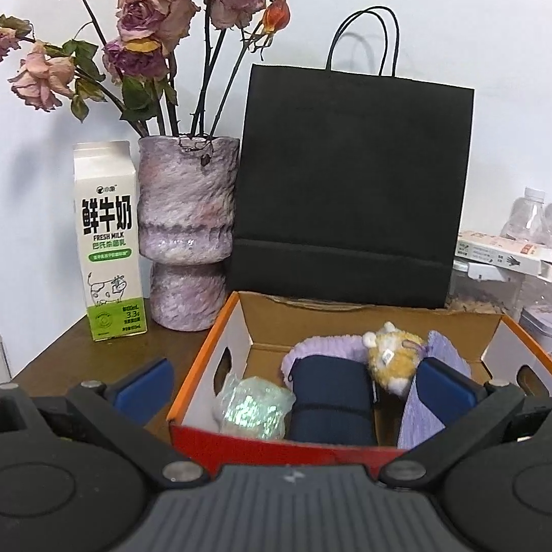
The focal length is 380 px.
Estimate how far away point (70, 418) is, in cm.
8.0
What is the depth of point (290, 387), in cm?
34.3
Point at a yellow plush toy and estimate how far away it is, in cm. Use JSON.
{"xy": [394, 351], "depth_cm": 30.5}
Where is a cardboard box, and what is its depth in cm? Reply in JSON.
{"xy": [256, 328], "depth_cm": 43.2}
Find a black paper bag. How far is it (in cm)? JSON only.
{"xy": [349, 190], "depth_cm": 40.5}
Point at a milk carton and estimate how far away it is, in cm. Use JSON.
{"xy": [106, 199], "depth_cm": 37.7}
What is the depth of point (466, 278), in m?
0.436
